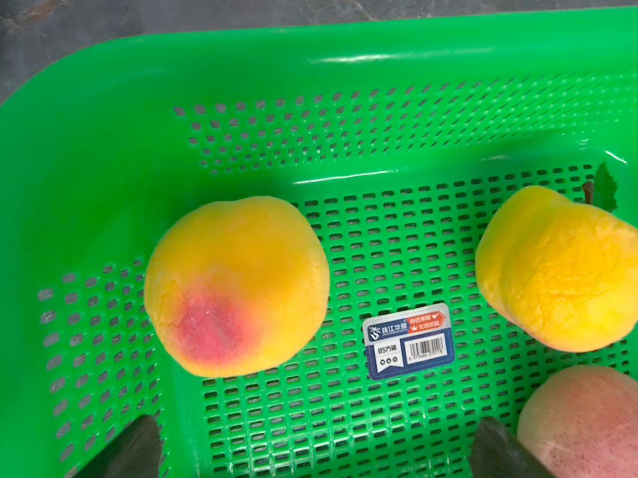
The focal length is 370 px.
In this gripper-camera shot, is the green basket located at x=392, y=125 positioned more than 21cm from the fingertips, measured point to point? Format: JSON

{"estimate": false}

To open up space between the gripper and the small label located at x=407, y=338, which way should the gripper move sideways? Format: JSON

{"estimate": "left"}

With the green basket located at x=392, y=125 as the reference, is the small label down or up on screen? Format: JSON

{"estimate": "down"}

